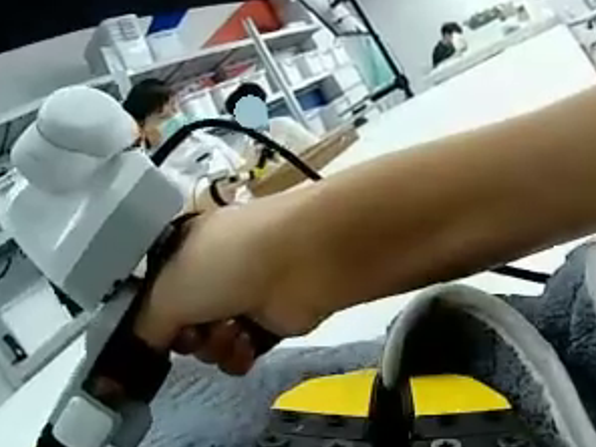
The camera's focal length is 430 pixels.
Prompt: Given 10 cm, is the spot at (379, 180) nearer the camera than that?
Response: no

Prompt: I want to know how far the spot at (182, 23) is from the camera. Report lengths in cm. Just the number.
Response: 390.0

Prompt: What's the depth to the spot at (113, 37) in cm? Just the number.
Response: 257.4

Prompt: What depth would a depth sensor at the camera report for the spot at (101, 441) in cm? Just the number.
Response: 13.2

Prompt: Depth estimate for the spot at (462, 115), please. Report lengths in cm. Just the number.
Response: 74.6

Prompt: Tell me how far it is between the spot at (113, 37) and the spot at (379, 180). Report lengths in cm. Just the number.
Response: 305.2

Prompt: Work out how far the spot at (129, 21) is from the spot at (101, 441). Report lengths in cm. Just the number.
Response: 319.9

